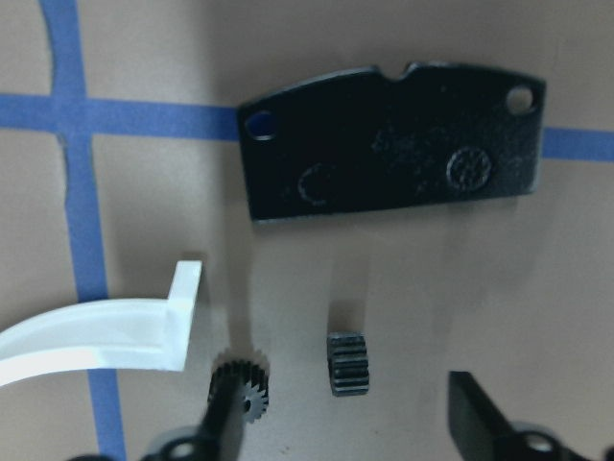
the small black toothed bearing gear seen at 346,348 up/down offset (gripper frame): Up by 0.7in
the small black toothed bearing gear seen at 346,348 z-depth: 6.0in
